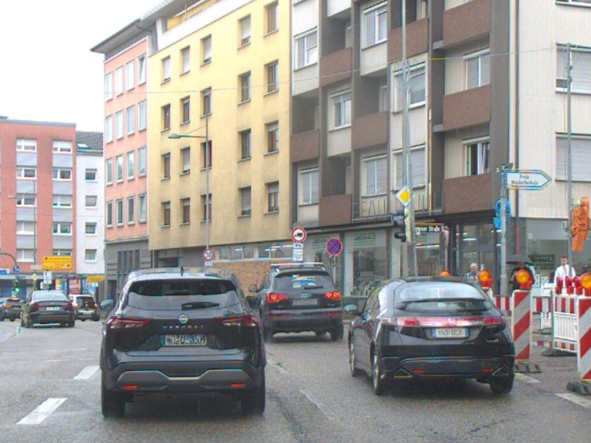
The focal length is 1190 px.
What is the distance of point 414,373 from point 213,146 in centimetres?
5062

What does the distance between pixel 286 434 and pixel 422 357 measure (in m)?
2.96

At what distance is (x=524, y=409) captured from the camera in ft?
45.3

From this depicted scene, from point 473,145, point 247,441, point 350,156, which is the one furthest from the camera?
point 350,156

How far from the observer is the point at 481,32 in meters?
42.0

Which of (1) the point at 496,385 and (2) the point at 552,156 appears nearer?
(1) the point at 496,385

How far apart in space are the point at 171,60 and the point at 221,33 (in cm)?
749

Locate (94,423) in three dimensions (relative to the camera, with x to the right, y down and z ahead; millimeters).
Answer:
(-2118, 2025, 12376)

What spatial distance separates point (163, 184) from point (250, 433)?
60239mm

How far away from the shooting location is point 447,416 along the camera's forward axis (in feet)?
42.6

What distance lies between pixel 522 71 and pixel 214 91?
85.1 feet

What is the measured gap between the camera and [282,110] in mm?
56746

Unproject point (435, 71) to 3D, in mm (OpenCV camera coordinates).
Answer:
(5172, -5308, 45009)

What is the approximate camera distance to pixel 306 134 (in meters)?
54.0

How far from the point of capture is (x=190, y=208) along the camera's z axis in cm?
6780

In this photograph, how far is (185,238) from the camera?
224 feet

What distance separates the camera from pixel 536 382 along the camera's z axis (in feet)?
54.7

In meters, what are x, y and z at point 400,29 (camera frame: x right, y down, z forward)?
(4.03, -7.08, 46.86)

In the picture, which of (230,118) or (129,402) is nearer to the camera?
(129,402)

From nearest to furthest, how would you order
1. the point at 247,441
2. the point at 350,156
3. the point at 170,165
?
the point at 247,441 < the point at 350,156 < the point at 170,165

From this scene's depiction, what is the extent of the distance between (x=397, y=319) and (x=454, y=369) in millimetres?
917

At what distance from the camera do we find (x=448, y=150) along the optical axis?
1763 inches

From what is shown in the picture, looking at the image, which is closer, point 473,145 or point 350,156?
point 473,145
